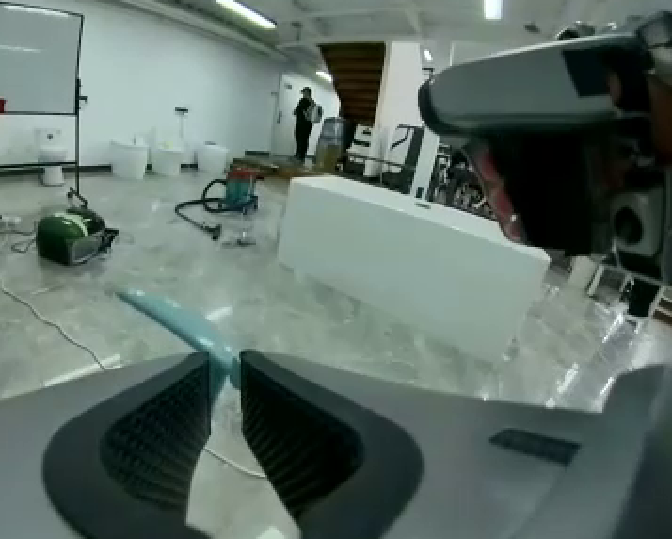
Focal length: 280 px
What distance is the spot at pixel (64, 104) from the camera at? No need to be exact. 136 cm
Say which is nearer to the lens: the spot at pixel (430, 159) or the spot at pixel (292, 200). the spot at pixel (292, 200)
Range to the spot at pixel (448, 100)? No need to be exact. 11 cm
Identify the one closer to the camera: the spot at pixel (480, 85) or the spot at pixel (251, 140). the spot at pixel (480, 85)
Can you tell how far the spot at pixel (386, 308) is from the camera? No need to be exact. 178 cm
